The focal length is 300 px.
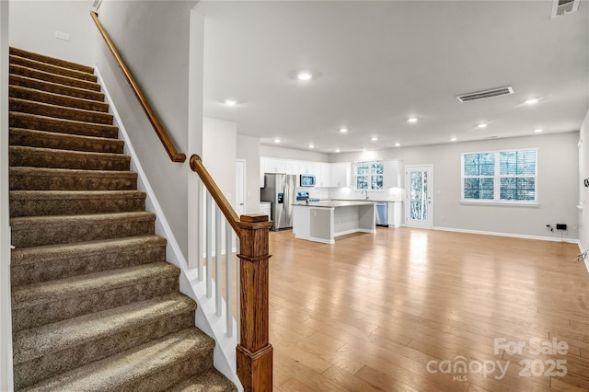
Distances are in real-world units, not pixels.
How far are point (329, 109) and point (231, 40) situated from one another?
2520 millimetres

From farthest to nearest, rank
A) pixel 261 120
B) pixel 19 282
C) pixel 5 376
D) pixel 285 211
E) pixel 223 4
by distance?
1. pixel 285 211
2. pixel 261 120
3. pixel 223 4
4. pixel 19 282
5. pixel 5 376

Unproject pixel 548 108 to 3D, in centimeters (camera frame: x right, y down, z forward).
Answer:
(409, -142, 483)

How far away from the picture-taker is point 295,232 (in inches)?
299

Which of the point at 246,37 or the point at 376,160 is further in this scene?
the point at 376,160

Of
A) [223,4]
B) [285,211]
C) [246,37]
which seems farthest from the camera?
[285,211]

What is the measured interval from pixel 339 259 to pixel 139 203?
11.8 feet

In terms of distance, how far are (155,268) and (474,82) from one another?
4004 mm

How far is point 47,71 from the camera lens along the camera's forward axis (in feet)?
12.4

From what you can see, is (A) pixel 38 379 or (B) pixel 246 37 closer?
(A) pixel 38 379

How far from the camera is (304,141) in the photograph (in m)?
8.40

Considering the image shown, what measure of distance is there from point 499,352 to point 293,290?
85.2 inches

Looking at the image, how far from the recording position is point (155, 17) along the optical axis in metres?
2.71

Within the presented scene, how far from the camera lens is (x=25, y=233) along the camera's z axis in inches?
76.0

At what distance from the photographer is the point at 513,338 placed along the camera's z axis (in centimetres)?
263

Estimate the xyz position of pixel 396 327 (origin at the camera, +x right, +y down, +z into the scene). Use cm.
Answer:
(96, 123, 281)

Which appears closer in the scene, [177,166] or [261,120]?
[177,166]

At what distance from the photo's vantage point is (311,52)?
2941 millimetres

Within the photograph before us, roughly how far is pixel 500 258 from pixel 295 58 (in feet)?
16.9

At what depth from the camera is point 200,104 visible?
2.25 metres

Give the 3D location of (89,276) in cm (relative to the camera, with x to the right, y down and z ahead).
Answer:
(-132, 52, 193)

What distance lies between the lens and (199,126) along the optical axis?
2.26 metres

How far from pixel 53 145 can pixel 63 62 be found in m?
2.23
